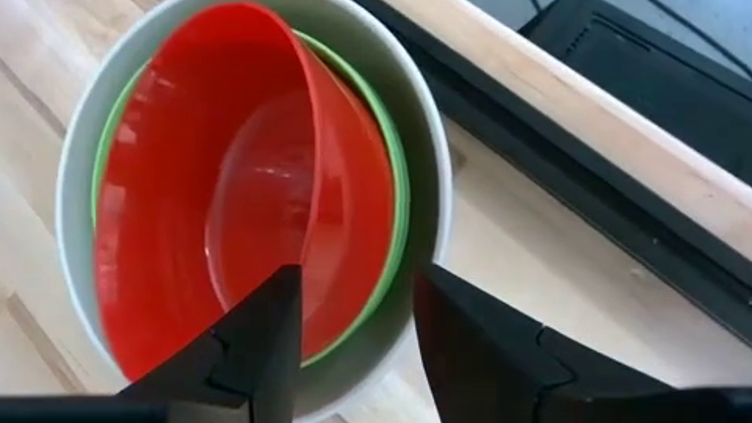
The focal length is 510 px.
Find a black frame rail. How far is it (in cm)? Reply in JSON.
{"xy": [730, 287], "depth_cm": 16.4}
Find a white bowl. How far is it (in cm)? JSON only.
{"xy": [315, 10], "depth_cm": 16.2}
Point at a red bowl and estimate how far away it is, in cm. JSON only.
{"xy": [249, 185], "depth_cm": 19.0}
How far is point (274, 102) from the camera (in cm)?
18.1
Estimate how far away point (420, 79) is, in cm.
14.3
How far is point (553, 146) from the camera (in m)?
0.184
